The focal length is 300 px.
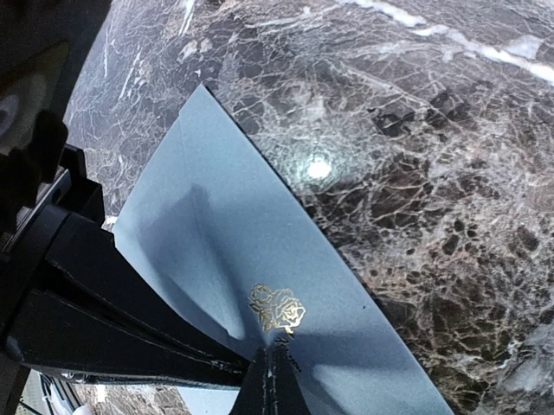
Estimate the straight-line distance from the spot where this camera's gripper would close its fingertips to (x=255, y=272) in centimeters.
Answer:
3.1

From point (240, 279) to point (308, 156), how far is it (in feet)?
0.168

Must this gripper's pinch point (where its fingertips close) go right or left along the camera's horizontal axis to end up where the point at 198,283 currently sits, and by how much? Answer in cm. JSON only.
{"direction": "left", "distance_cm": 3.0}

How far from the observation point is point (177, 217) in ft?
0.439

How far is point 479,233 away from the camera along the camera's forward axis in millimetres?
66

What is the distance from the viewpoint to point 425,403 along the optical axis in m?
0.067

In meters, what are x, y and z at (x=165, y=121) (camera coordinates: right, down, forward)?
(-0.056, -0.047, 0.149)

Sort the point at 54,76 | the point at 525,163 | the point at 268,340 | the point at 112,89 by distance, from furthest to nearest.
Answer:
the point at 112,89 > the point at 268,340 > the point at 525,163 > the point at 54,76

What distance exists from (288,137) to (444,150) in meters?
0.053

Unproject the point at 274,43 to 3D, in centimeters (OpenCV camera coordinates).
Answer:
(0.2, -6.8, 11.1)

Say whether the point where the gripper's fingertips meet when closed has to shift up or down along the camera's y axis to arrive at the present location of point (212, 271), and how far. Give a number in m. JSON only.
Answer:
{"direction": "up", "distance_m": 0.026}

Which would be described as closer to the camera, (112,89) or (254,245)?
(254,245)

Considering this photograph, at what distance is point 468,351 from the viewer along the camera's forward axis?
6.3cm

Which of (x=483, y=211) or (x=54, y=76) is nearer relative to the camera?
(x=54, y=76)

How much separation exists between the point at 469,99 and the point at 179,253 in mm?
128

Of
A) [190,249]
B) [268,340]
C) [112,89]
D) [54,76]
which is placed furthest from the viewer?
[112,89]

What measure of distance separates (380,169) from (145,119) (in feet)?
0.455

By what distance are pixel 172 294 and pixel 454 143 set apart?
129mm

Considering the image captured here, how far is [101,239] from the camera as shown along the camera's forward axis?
0.078 m

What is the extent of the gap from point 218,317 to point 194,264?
25mm

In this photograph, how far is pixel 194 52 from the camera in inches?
5.58

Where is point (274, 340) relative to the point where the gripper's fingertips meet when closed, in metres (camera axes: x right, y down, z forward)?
(0.002, -0.005, 0.004)

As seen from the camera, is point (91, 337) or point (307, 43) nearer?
point (91, 337)

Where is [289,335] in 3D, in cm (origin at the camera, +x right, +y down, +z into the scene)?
(0.7, 4.3, 9.5)

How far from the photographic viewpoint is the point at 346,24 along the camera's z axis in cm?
9.3

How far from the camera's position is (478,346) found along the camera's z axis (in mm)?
62

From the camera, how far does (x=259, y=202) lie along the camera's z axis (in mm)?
107
